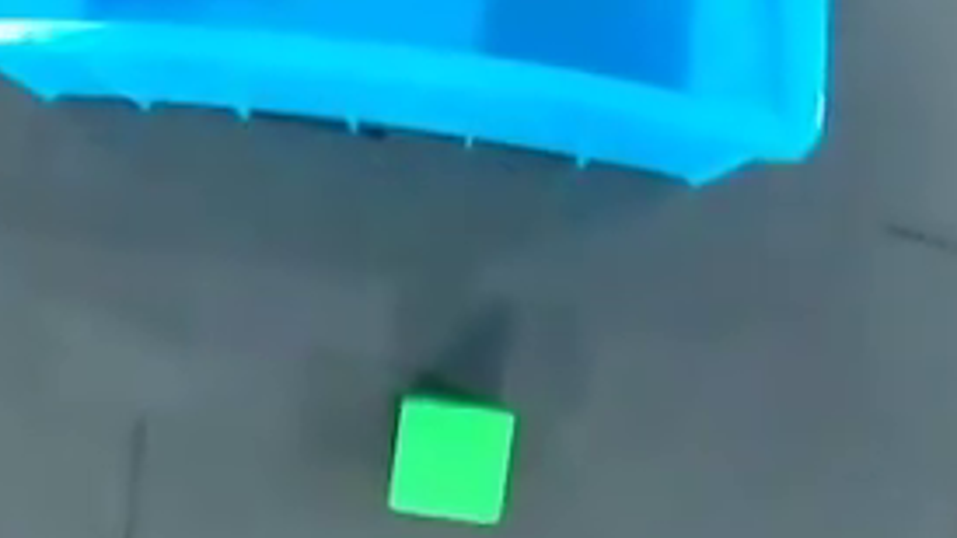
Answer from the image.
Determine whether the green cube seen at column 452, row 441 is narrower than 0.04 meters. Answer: yep
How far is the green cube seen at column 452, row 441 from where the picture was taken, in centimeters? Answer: Its depth is about 19.0 centimeters.
